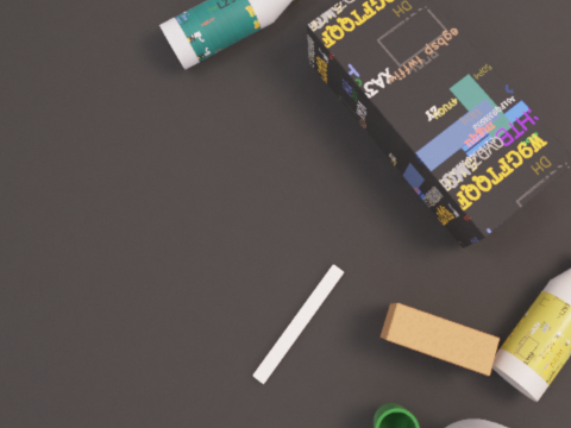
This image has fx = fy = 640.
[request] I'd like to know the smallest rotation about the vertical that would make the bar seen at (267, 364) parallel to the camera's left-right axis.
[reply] 53 degrees.
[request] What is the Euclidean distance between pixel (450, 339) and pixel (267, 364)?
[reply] 15.6cm.
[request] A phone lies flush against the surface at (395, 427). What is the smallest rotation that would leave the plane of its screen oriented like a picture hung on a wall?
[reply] 90 degrees.
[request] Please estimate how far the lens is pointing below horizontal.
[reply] 81 degrees.
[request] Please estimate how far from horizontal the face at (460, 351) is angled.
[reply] 0 degrees.
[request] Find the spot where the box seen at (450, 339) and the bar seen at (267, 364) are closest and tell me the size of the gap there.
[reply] 4.9cm.
